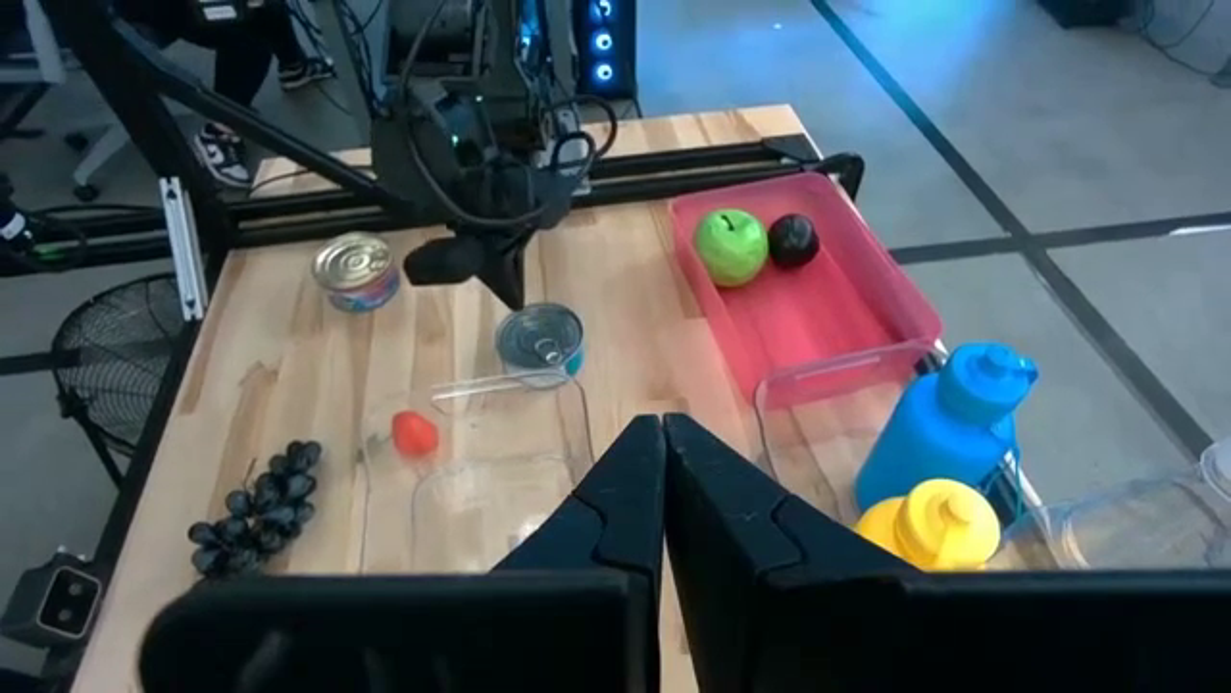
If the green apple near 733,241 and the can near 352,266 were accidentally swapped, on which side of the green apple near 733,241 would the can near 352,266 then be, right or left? right
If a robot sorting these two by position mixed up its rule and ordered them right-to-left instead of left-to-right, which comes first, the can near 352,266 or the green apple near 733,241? the green apple
